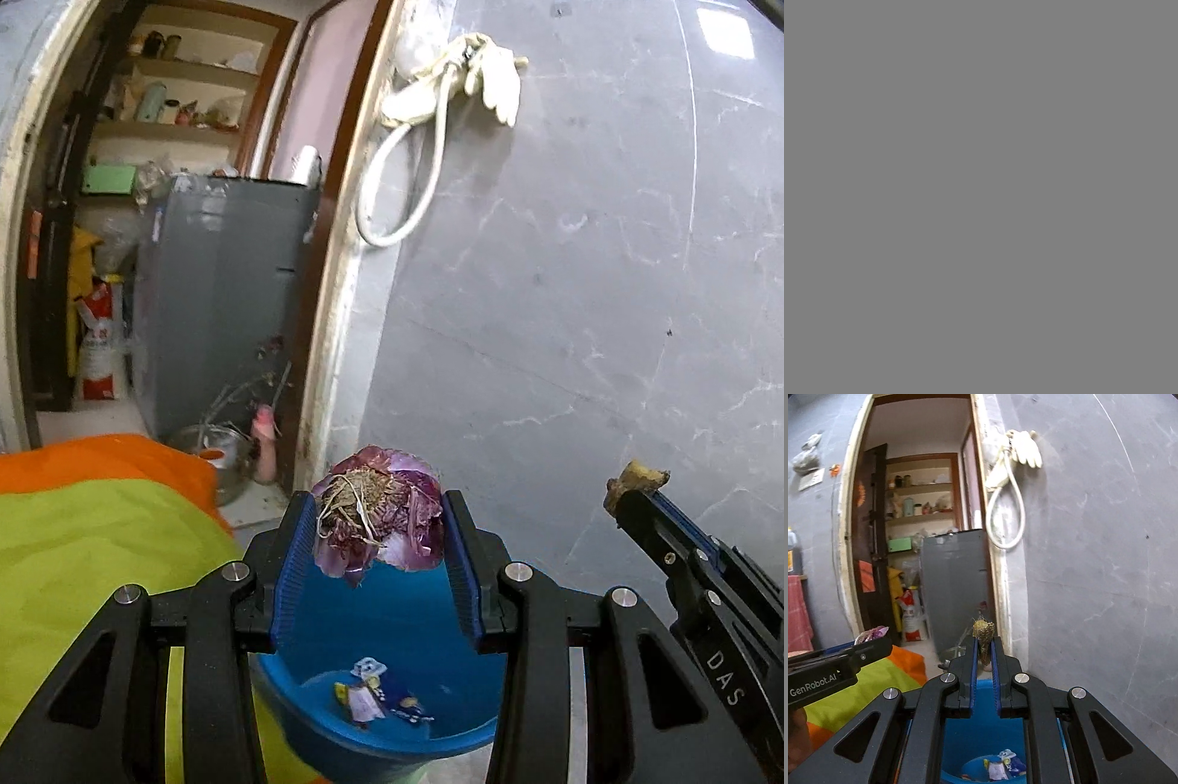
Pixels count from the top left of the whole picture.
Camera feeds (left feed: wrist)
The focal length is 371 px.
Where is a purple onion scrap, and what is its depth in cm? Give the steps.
Pixel: (381, 519)
Endpoints: (317, 517), (442, 514)
Apparent size = sqrt((442 - 317)^2 + (517 - 514)^2) = 125 px
Physical size ≈ 3.7 cm
Depth = focal length * physical size / apparent size = 371 * 3.7 / 125 = 11.0 cm
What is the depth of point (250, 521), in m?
0.91
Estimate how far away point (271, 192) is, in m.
0.93
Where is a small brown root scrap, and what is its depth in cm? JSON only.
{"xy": [636, 477], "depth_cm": 12.9}
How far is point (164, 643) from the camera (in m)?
0.06
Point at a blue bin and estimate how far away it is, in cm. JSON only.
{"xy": [390, 682], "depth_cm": 42.7}
